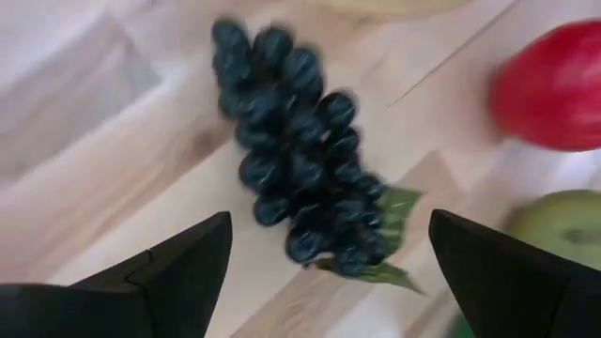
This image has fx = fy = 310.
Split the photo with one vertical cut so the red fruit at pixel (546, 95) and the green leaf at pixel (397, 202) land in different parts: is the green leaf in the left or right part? left
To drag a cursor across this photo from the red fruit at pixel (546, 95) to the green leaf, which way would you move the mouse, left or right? left
